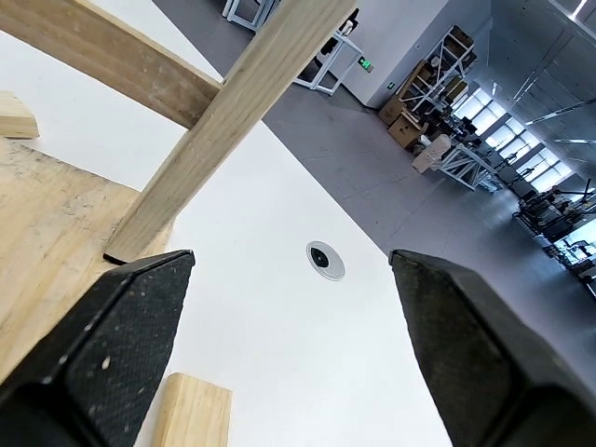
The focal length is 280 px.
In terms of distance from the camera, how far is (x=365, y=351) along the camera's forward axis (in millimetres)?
286

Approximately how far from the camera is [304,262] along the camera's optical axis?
0.318 metres

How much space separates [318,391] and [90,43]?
25.3 cm

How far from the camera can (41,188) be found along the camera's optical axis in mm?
176

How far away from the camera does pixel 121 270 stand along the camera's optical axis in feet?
0.239

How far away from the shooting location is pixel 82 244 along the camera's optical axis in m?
0.169

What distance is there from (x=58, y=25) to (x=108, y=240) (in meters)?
0.110

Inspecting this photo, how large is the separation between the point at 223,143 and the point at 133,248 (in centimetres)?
8.9

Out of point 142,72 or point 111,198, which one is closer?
point 142,72

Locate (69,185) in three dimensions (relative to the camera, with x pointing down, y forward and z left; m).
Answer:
(-0.037, 0.187, 0.148)

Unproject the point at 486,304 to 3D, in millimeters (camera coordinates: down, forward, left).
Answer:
(13, 60, -41)

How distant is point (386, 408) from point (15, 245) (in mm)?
295

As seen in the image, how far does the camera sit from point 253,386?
20.1 centimetres

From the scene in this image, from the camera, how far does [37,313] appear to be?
0.137 m

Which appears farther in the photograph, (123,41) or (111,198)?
(111,198)

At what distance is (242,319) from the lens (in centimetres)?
23.0

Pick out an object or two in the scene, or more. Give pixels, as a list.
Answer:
- little green sign [363, 62]

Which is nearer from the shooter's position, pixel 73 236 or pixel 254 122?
pixel 254 122
